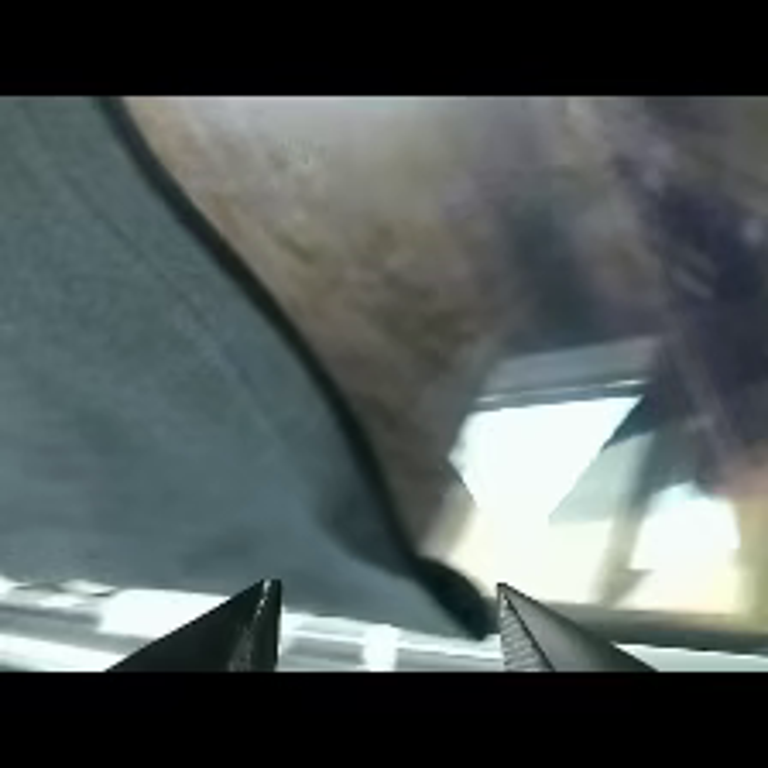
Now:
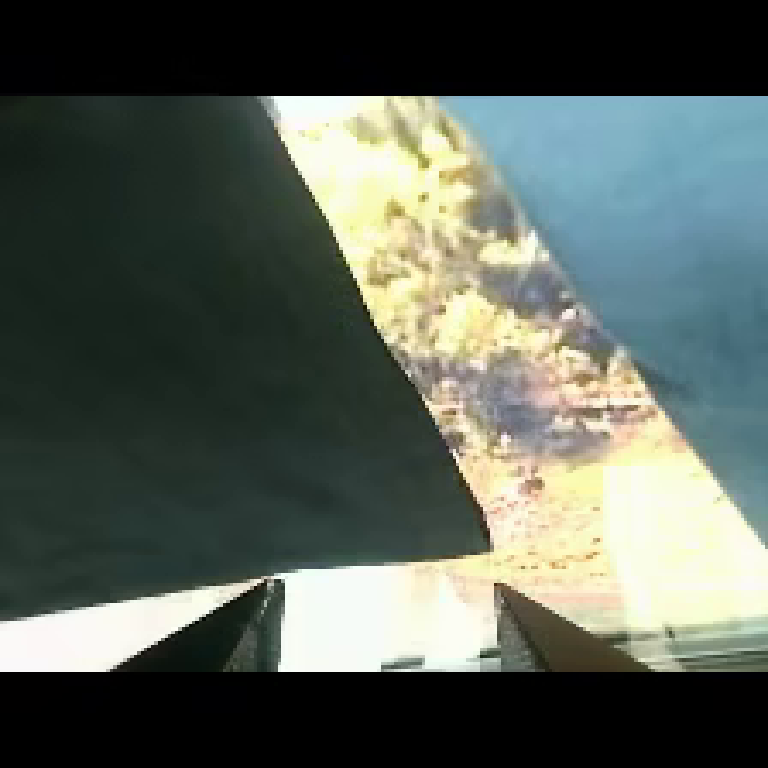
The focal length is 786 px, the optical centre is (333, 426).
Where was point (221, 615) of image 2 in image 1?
on the gripper
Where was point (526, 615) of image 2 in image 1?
on the gripper
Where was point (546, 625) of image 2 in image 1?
on the gripper
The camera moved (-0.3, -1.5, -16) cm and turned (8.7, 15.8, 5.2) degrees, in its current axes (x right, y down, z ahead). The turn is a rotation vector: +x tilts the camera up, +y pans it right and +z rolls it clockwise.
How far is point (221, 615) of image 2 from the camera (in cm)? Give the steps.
Match in image 1: it moves with the camera, so can't triangulate
Estimated depth ≈ 16.9 cm
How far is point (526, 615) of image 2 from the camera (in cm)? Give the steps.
Match in image 1: it moves with the camera, so can't triangulate
Estimated depth ≈ 17.1 cm
